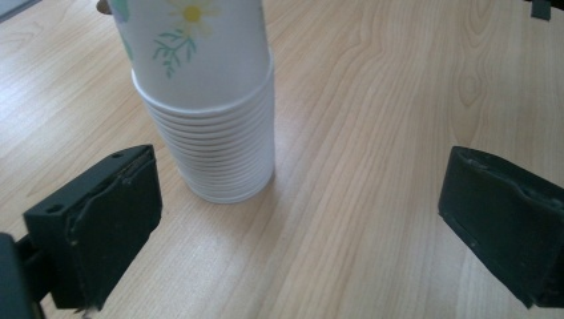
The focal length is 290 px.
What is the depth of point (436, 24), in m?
0.343
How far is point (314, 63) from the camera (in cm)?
29.9
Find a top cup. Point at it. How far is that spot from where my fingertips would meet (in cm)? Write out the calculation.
Where the fingertips would meet: pixel (307, 164), depth: about 11.2 cm
Top cup: pixel (196, 44), depth: about 10.8 cm
Ahead = object depth - fingertip depth = 10.8 - 11.2 = -0.4 cm
Right of the fingertips: about -4.2 cm
Down from the fingertips: about -4.5 cm
Total distance = sqrt(ahead^2 + right^2 + down^2) = sqrt((-0.4)^2 + (-4.2)^2 + (-4.5)^2) = 6.2 cm
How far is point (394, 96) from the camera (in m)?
0.276
